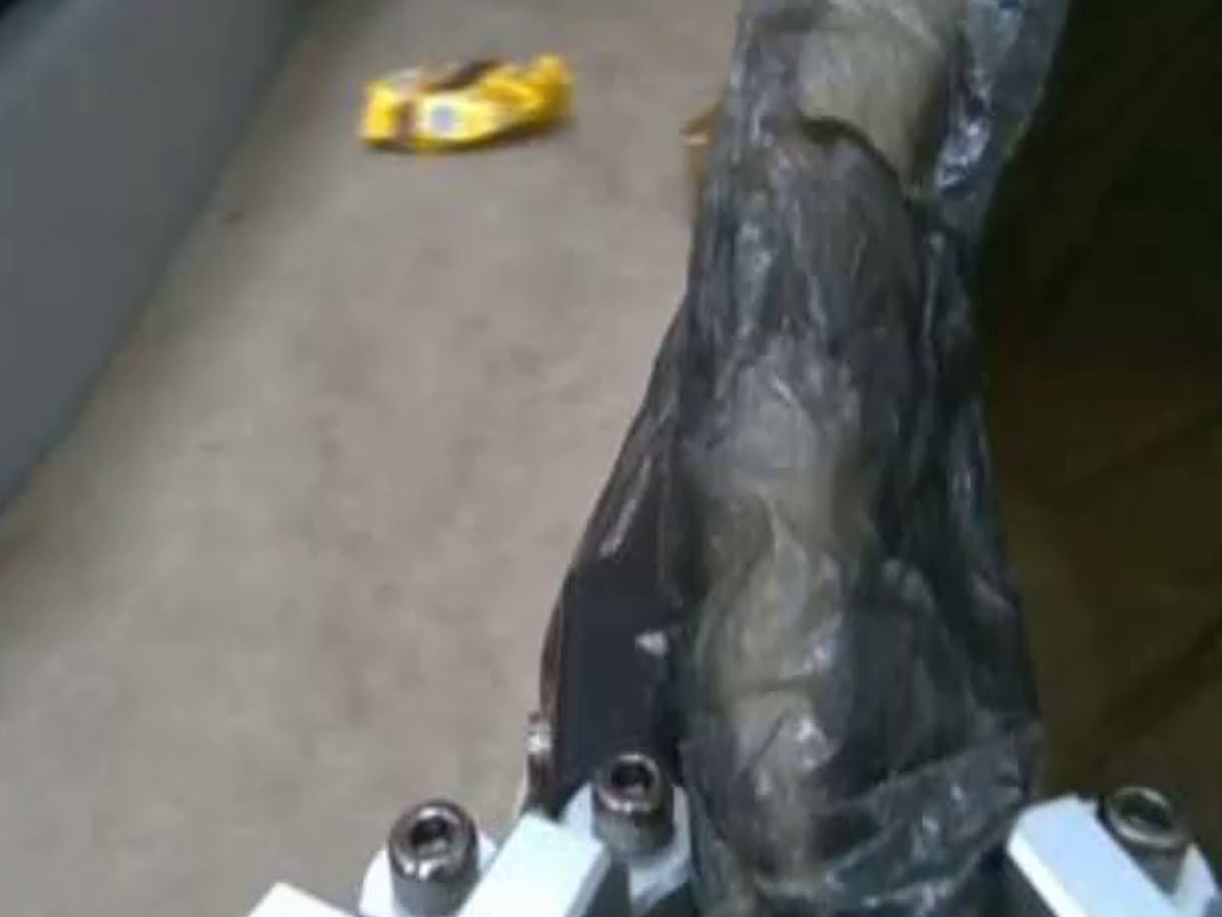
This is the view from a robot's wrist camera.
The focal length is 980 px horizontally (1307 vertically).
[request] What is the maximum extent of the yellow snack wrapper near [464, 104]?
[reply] 19.1cm.
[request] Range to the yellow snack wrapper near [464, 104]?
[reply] 87.0cm.
